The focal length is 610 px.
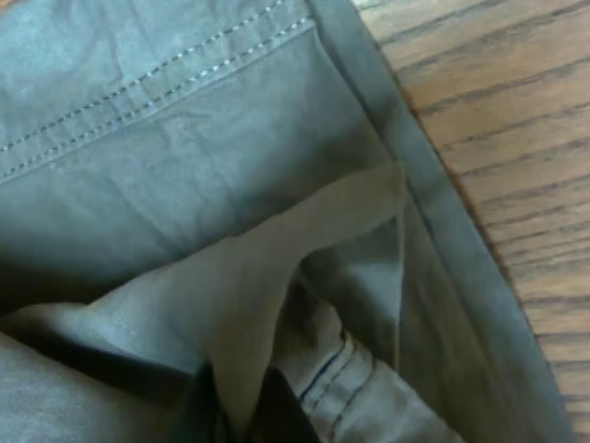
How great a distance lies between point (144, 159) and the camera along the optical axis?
6.43 inches

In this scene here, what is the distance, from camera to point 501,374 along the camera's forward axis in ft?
0.542

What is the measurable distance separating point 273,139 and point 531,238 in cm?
6.9

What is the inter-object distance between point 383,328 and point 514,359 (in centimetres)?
3.5

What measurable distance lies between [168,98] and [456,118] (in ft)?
0.240

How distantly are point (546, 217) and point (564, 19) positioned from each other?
47mm

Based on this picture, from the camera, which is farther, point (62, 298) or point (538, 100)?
point (62, 298)

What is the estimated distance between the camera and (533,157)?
151 millimetres

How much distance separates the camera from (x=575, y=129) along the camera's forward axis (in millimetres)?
148

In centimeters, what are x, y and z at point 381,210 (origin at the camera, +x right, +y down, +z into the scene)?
(2.1, -0.3, 15.2)

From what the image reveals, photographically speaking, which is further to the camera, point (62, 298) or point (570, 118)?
point (62, 298)

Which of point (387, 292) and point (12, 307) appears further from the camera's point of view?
point (12, 307)

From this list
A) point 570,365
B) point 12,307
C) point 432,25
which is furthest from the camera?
point 12,307

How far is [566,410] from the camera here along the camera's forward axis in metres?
0.169

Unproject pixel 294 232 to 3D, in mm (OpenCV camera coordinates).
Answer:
(-1, 3, 154)

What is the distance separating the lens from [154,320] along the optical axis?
0.552 feet

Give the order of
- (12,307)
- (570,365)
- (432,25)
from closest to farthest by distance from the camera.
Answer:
(432,25) < (570,365) < (12,307)

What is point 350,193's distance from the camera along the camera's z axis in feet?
0.500

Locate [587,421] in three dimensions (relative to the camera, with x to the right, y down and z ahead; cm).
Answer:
(7.6, 5.2, 16.9)

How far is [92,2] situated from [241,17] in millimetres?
41

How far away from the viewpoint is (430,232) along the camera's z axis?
0.513 feet

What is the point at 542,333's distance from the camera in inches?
6.47

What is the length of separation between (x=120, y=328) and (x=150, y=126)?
58mm
